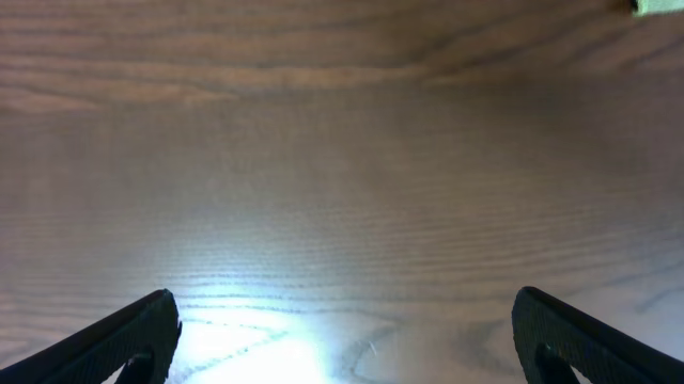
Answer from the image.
viewer distance to the spot at pixel (477,37): 254 millimeters.
the spot at pixel (160,316)-the spot at pixel (414,170) closer to camera: The spot at pixel (160,316).
real distance the spot at pixel (414,170) to the spot at pixel (160,316): 205 millimeters.
sensor-to-spot at pixel (135,162) distance: 265 millimeters.
